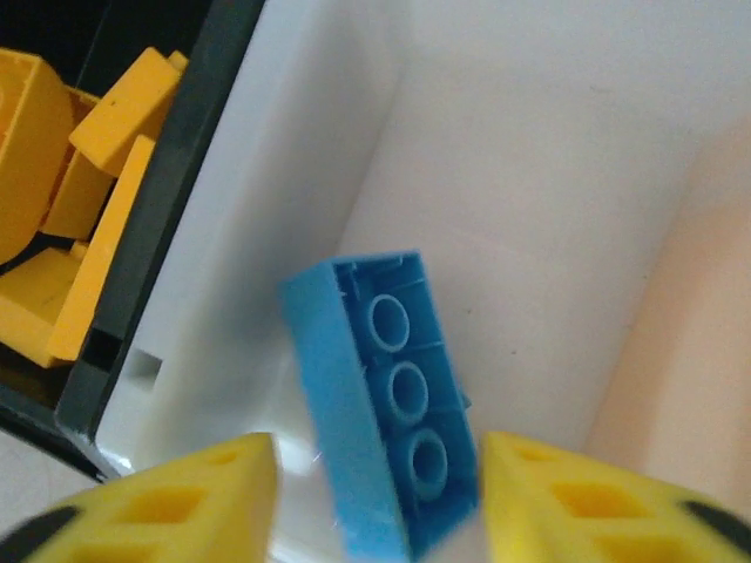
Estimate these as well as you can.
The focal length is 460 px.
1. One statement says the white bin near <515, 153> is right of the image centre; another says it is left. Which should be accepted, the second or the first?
the first
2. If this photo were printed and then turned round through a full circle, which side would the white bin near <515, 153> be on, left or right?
right
